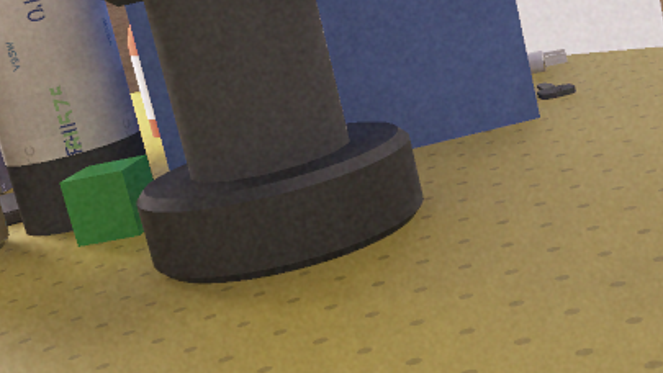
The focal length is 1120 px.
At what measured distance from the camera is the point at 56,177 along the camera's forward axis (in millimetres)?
597

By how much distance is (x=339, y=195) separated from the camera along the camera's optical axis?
16.67 inches

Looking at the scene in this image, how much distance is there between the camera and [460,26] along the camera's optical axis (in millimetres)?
589

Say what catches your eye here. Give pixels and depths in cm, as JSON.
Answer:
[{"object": "cube", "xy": [107, 200], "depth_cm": 55.1}]

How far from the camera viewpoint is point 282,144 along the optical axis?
0.44m

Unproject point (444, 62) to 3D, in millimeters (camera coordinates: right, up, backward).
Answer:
(60, 66, -593)

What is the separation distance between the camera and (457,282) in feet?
1.21

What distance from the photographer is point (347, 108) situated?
0.60 meters

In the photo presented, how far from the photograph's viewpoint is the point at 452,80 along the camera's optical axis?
595mm

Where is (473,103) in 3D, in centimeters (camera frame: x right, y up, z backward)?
(7.6, 4.4, -59.8)

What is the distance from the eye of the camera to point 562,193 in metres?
0.44
